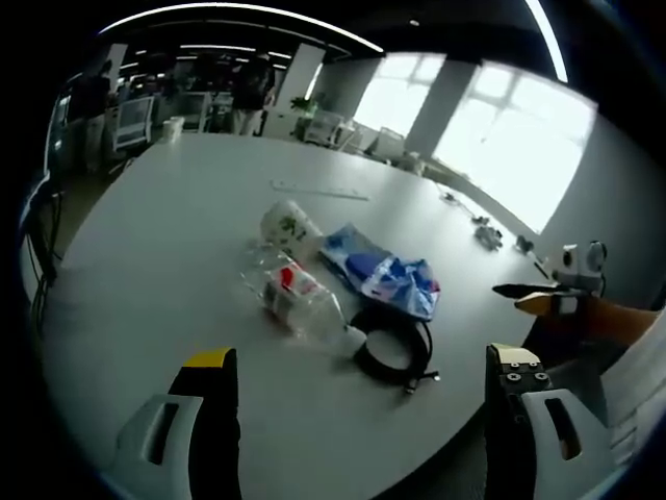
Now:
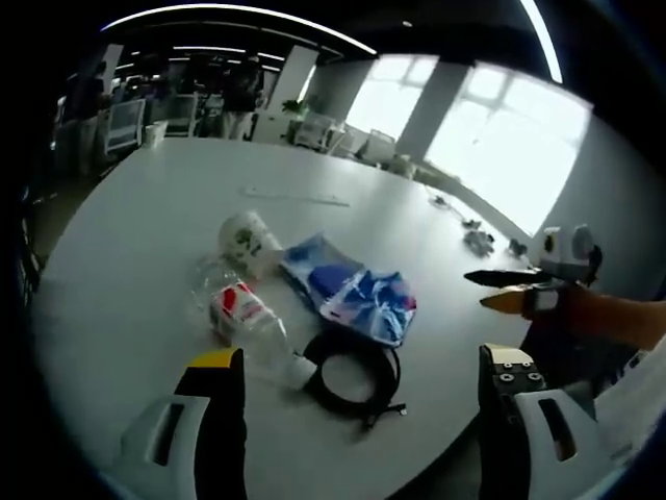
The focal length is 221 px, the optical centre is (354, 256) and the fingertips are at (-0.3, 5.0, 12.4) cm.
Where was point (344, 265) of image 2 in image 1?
[373, 253]
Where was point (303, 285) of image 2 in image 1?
[341, 269]
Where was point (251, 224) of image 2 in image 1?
[293, 212]
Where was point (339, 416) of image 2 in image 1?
[382, 382]
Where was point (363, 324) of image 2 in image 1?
[401, 300]
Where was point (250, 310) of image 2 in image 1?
[307, 287]
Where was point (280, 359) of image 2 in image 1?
[334, 332]
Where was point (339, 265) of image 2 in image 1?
[369, 253]
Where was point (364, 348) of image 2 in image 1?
[400, 323]
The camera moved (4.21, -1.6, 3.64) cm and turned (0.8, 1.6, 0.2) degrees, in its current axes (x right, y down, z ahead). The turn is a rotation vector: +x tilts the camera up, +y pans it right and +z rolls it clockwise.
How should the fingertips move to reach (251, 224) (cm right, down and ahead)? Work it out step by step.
Same point in image 1: (293, 212)
Lens distortion: too large to triangulate
Depth ≈ 27.1 cm
Right of the camera ≈ -13.8 cm
Down from the camera ≈ -4.3 cm
Offset = (right, down, depth) − fingertips = (-13.8, -4.3, 27.1) − (-0.3, 5.0, 12.4) = (-13.5, -9.3, 14.7) cm
Between the fingers? no
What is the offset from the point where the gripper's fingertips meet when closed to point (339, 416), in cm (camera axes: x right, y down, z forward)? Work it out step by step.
Same point in image 1: (382, 382)
Lens distortion: too large to triangulate
Depth ≈ 18.1 cm
Right of the camera ≈ -1.5 cm
Down from the camera ≈ 16.1 cm
Offset = (right, down, depth) − fingertips = (-1.5, 16.1, 18.1) − (-0.3, 5.0, 12.4) = (-1.2, 11.1, 5.7) cm
Between the fingers? no
